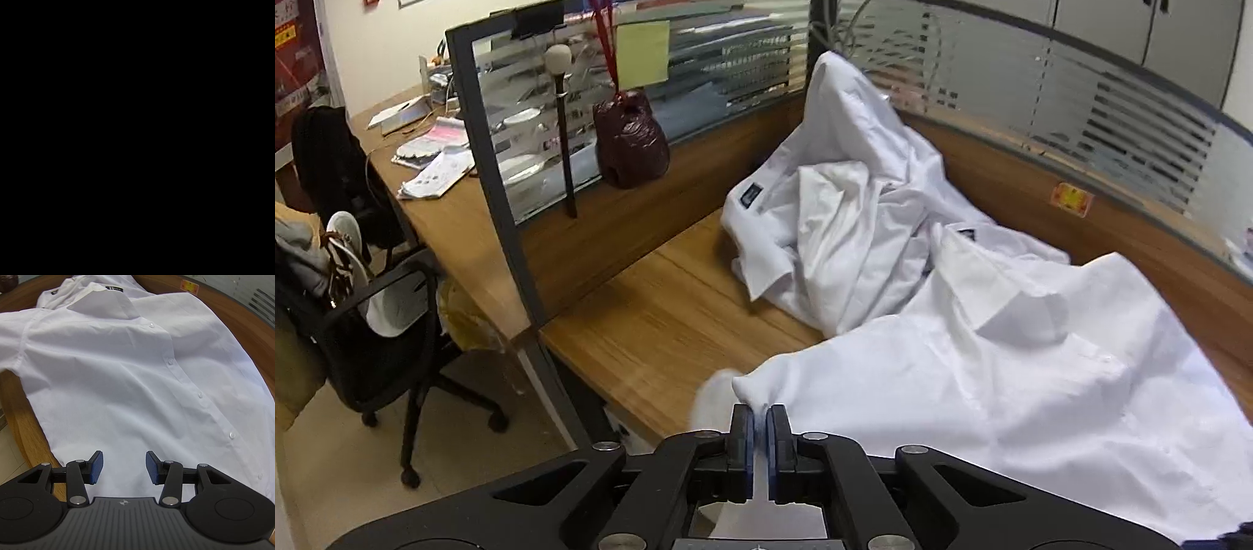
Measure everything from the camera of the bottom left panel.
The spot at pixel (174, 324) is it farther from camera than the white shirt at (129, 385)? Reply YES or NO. YES
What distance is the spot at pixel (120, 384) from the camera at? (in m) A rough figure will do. 0.21 meters
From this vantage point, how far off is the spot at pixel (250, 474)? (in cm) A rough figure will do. 18 centimeters
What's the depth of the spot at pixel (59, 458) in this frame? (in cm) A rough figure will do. 18 centimeters
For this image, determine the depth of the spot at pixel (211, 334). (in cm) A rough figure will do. 26 centimeters
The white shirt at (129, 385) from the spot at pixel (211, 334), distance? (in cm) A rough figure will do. 20 centimeters
